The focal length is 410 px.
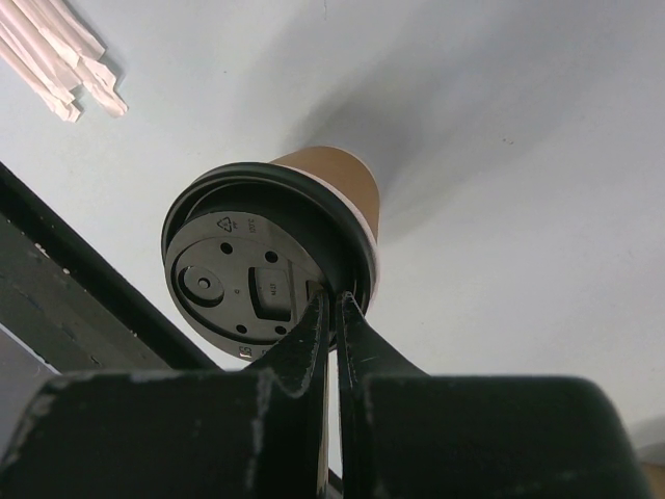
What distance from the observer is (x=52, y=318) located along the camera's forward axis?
36.8cm

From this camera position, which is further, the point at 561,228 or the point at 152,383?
the point at 561,228

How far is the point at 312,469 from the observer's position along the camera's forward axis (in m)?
0.067

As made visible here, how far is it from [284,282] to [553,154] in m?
0.162

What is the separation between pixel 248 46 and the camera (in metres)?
0.225

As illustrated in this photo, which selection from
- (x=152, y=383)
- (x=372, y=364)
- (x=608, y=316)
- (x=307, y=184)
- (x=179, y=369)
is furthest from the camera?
(x=179, y=369)

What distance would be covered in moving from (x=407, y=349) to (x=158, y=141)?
0.733 ft

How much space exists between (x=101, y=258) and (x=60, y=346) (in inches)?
4.88

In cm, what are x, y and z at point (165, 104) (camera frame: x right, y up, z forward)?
(-10.7, 9.2, 25.2)

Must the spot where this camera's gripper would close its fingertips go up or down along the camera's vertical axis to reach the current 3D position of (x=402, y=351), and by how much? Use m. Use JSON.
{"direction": "down", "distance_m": 0.056}

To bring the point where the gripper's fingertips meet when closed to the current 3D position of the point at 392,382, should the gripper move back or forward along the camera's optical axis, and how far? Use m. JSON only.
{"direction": "back", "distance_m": 0.116}

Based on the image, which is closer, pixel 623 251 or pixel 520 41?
pixel 520 41

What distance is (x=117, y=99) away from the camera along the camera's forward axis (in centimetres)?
25.6

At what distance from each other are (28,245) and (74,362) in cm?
12.5

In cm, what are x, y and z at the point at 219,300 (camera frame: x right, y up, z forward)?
(-4.8, -2.0, 16.5)

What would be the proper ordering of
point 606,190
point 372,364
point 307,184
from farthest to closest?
point 606,190 > point 307,184 > point 372,364

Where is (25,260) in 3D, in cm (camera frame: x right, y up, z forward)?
(-26.6, -0.7, 34.3)

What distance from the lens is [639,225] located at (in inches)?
8.69

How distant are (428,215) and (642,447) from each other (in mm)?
233

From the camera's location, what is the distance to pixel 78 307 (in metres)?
0.353

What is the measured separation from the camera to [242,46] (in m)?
0.225

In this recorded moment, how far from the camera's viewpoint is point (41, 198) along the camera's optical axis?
1.019ft

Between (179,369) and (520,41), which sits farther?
(179,369)

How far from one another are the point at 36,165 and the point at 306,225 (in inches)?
10.44

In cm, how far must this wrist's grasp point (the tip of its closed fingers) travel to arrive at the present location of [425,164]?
11.9

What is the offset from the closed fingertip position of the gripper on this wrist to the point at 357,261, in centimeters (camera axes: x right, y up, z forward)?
(0.9, 1.3, 0.7)

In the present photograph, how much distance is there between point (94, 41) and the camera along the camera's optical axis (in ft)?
0.789
